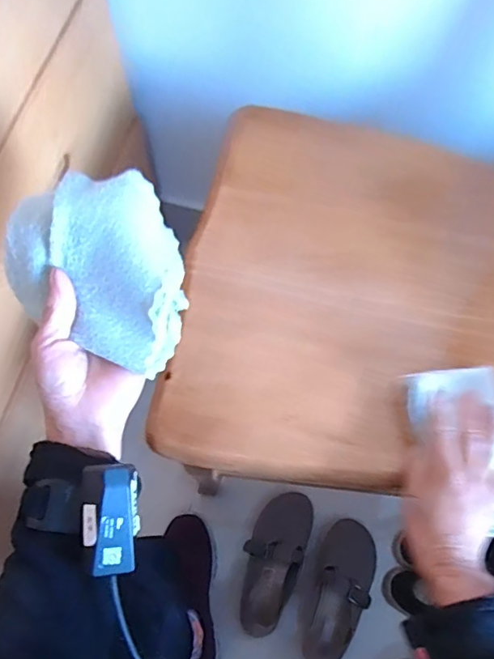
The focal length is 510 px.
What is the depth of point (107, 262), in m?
0.339
